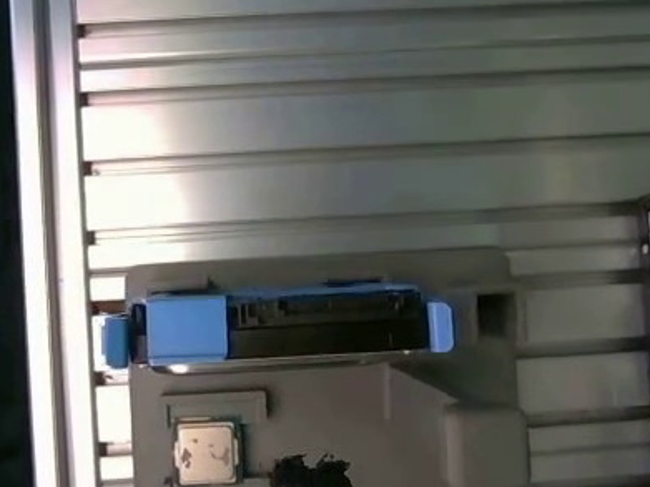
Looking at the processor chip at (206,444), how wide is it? About 3.3 cm across.
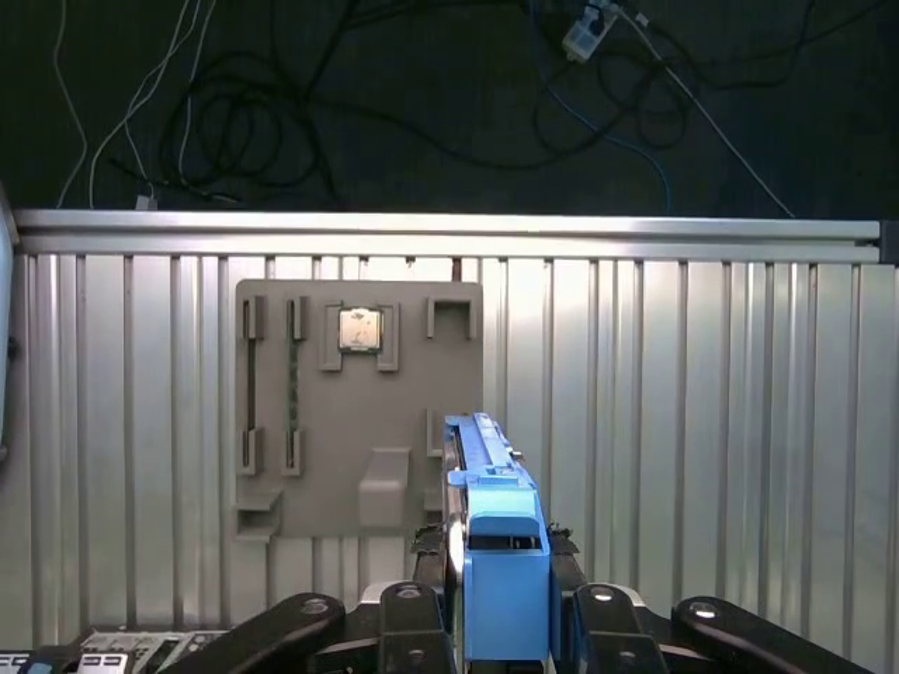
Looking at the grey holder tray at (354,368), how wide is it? About 19.7 cm across.
